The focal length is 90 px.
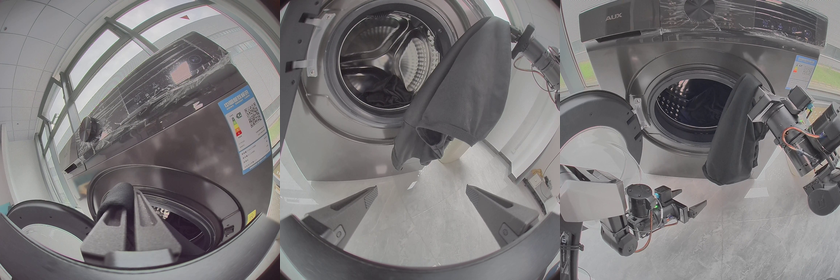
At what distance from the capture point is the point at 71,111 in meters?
1.318

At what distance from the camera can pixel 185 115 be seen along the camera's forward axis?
0.399ft

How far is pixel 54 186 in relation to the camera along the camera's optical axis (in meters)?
2.274

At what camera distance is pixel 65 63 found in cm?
126.7

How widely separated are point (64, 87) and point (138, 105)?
2.149m

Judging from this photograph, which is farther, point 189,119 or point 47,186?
point 47,186

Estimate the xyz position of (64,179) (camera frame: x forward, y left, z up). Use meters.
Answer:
(1.789, 1.836, -0.997)

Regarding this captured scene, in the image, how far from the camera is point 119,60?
39.22 inches

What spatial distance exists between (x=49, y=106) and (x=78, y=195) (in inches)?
115.48

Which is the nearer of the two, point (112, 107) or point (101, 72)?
point (112, 107)

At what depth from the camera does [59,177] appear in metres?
1.782

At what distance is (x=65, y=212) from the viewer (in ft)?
0.664

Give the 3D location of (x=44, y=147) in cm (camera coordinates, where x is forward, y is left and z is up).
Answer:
(234.8, 335.3, -26.5)

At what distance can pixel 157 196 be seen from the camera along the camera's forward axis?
16.2 cm

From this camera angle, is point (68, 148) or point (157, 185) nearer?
point (157, 185)

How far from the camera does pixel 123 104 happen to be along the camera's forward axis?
154 mm

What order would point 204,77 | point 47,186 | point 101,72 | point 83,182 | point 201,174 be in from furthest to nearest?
1. point 47,186
2. point 101,72
3. point 83,182
4. point 201,174
5. point 204,77

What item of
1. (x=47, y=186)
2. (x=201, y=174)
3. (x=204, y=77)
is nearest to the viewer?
(x=204, y=77)

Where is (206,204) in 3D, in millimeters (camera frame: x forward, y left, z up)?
(128, -118, -109)

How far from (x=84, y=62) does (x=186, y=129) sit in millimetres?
2099

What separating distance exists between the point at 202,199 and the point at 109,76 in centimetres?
143.4

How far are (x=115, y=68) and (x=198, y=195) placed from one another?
1421mm

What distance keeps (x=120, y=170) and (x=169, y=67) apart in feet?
0.660
